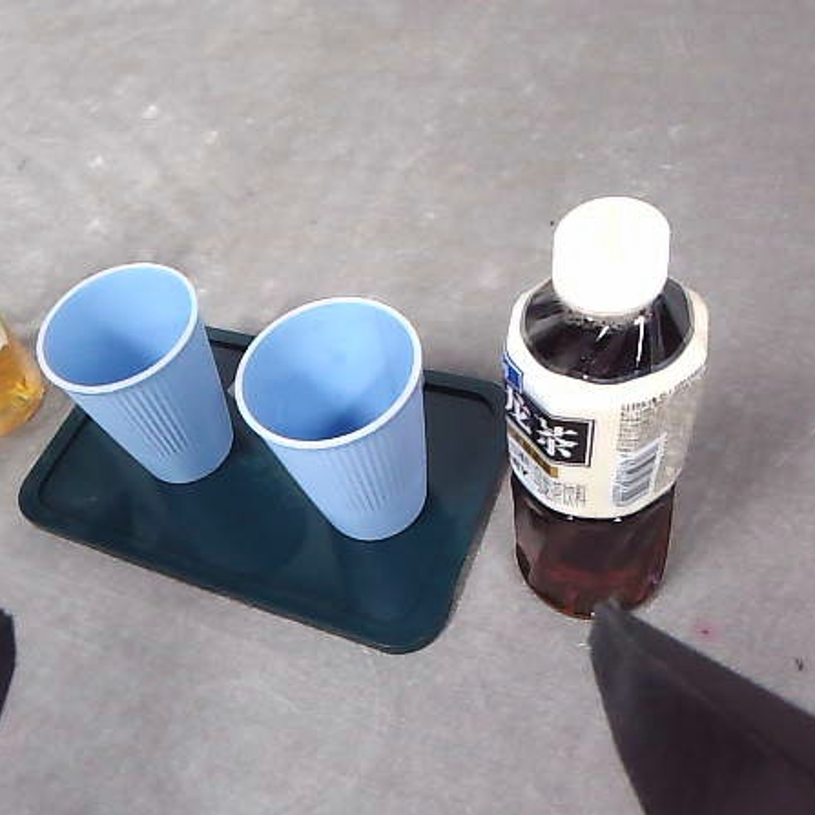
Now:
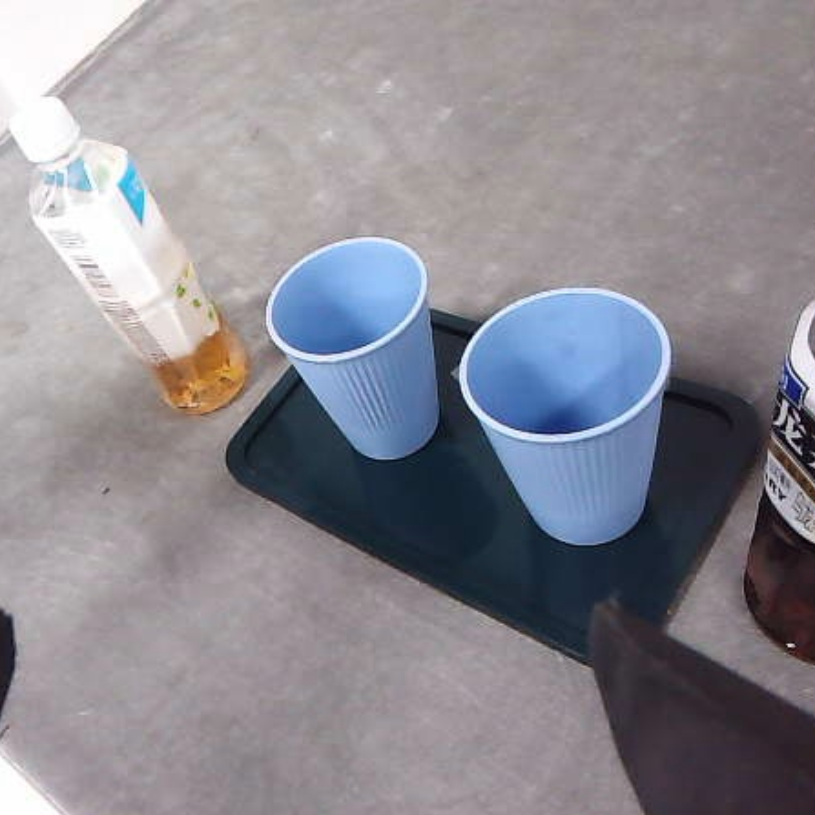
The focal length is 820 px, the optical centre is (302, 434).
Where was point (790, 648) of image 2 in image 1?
[561, 606]
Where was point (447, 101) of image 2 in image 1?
[212, 124]
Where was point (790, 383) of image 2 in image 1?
[510, 371]
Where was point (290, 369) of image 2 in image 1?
[75, 401]
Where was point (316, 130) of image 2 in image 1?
[85, 158]
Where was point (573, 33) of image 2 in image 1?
[323, 55]
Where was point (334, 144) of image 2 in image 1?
[105, 171]
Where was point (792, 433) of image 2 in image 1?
[520, 414]
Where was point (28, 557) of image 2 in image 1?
out of view
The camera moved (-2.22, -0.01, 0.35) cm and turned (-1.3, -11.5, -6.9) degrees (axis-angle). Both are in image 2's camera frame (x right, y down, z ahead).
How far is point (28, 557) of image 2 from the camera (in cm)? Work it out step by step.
In image 1: out of view, so can't triangulate
Depth by eye: about 52.6 cm
